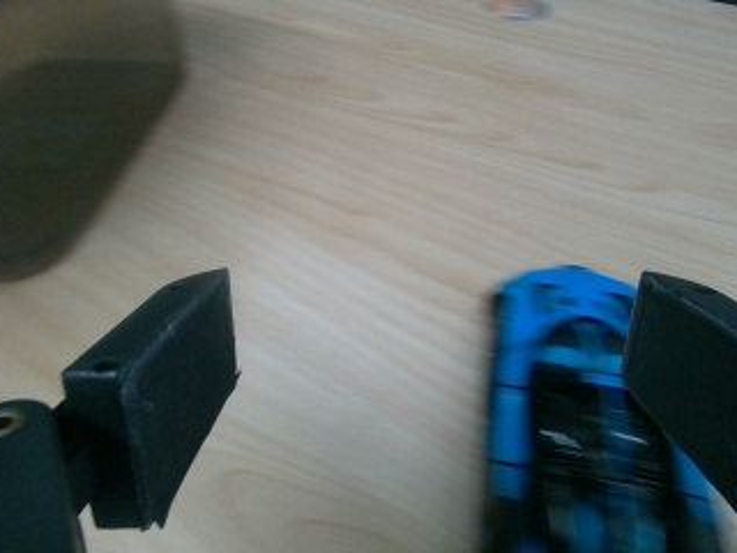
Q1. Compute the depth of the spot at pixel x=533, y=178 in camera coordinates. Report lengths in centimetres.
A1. 25.7 centimetres

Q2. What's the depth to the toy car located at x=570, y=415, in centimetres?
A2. 14.6 centimetres

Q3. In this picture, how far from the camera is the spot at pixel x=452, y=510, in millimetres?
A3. 158 millimetres

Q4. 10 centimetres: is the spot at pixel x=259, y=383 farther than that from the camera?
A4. yes

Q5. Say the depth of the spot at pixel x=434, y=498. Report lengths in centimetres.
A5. 16.0 centimetres

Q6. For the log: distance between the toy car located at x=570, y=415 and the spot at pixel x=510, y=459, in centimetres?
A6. 2.2 centimetres

